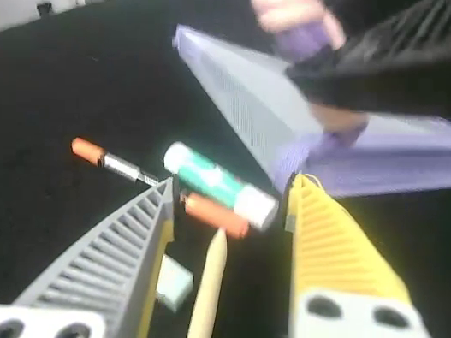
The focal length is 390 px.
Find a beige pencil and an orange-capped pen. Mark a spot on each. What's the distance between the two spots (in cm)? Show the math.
Beige pencil: pixel (207, 287), depth ~ 21.2 cm
Orange-capped pen: pixel (116, 166), depth ~ 28.0 cm
Gap across the image ~ 8.9 cm
Depth gap = 28.0 - 21.2 = 6.8 cm
Total distance = sqrt(gap across the image**2 + depth gap**2) = sqrt(8.9**2 + 6.8**2) = 11.2 cm
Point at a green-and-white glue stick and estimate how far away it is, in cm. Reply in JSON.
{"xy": [217, 184], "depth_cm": 25.7}
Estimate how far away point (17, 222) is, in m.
0.248
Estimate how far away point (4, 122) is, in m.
0.320
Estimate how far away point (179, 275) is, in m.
0.211
